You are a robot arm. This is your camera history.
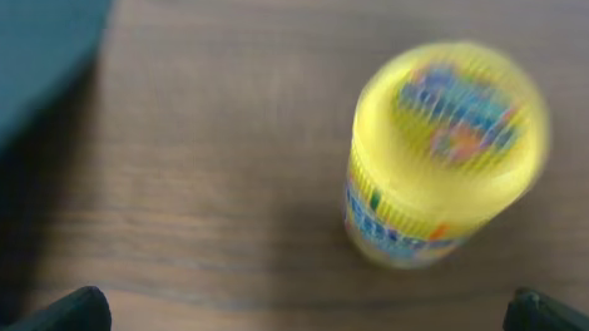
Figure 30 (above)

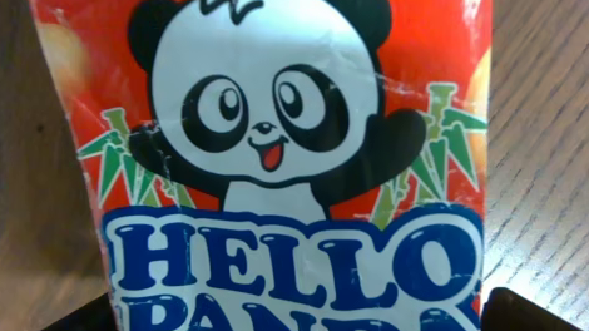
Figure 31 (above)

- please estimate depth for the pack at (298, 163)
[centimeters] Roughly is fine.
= 5
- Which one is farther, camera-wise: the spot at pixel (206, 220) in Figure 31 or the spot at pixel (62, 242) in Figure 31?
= spot at pixel (62, 242) in Figure 31
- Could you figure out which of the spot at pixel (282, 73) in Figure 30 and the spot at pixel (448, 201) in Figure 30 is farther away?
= spot at pixel (282, 73) in Figure 30
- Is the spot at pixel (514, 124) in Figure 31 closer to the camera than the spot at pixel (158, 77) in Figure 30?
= yes
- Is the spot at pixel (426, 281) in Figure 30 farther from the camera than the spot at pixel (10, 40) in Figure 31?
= yes
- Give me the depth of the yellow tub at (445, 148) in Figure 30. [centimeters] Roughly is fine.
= 11
